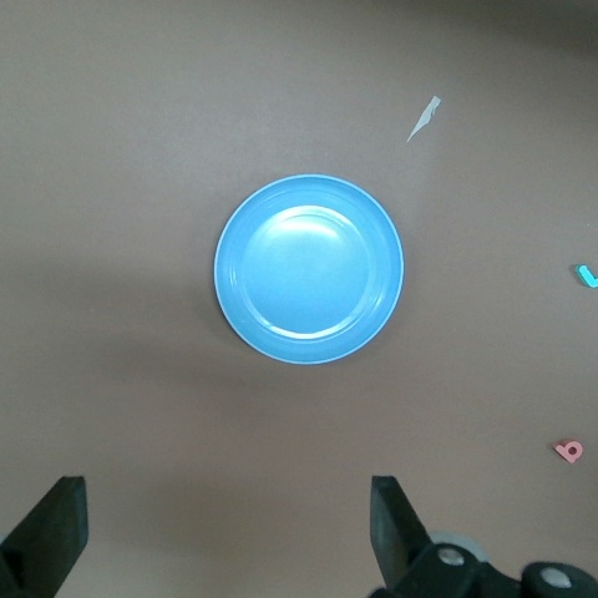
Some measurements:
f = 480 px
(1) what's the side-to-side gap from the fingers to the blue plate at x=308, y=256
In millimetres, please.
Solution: right 60 millimetres
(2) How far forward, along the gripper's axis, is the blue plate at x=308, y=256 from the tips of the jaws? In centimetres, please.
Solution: 36.0 centimetres
